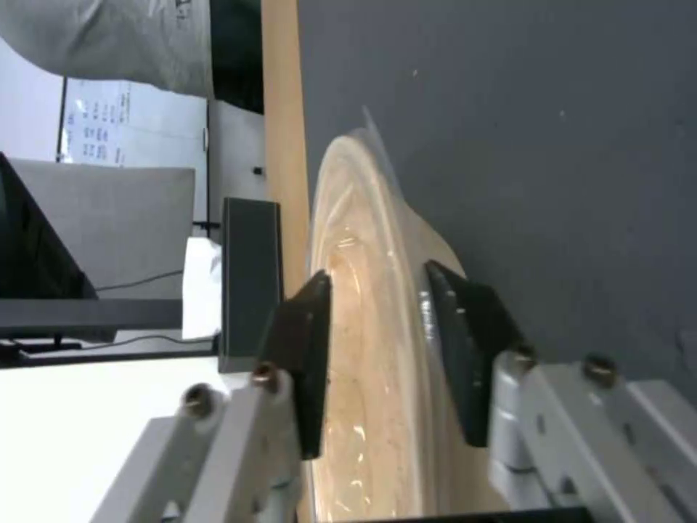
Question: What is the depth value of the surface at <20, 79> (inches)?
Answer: 89.6 inches

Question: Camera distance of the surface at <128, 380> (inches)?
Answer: 21.3 inches

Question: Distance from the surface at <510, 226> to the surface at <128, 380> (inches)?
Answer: 22.9 inches

